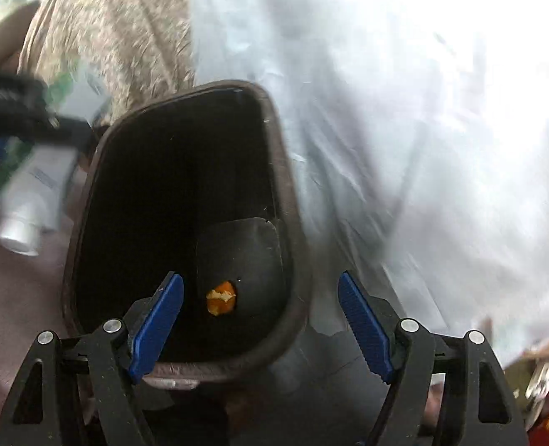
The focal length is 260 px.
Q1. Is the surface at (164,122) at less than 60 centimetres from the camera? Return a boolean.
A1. true

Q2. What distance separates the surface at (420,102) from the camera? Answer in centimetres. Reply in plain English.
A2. The surface at (420,102) has a depth from the camera of 10.1 centimetres.

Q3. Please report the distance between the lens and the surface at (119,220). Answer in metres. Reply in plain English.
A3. The distance between the lens and the surface at (119,220) is 0.270 metres.

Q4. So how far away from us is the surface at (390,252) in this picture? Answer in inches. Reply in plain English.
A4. Along the camera's viewing axis, the surface at (390,252) is 6.1 inches out.

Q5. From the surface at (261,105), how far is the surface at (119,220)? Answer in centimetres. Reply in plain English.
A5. The distance from the surface at (261,105) to the surface at (119,220) is 21.6 centimetres.

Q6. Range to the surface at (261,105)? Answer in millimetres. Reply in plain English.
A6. Looking through the camera, the surface at (261,105) is about 255 millimetres away.

